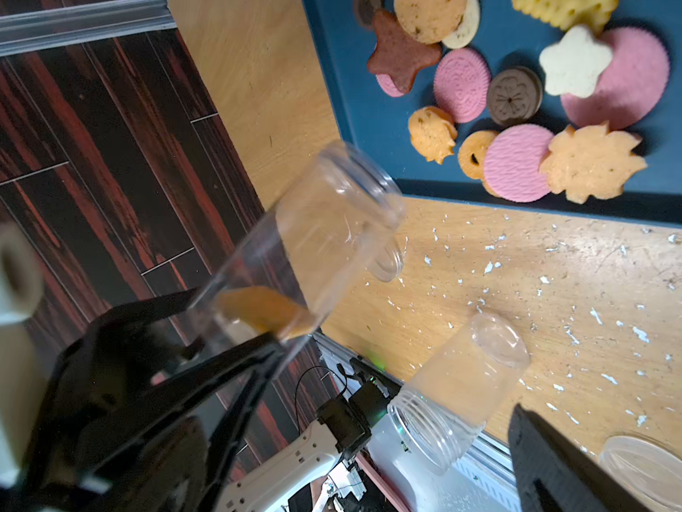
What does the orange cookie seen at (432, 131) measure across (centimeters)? Approx. 3.9 cm.
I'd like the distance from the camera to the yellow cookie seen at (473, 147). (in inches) Approx. 8.7 in.
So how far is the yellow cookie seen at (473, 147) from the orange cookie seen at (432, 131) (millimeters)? Approx. 32 mm.
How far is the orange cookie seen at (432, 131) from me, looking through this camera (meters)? Approx. 0.232 m.
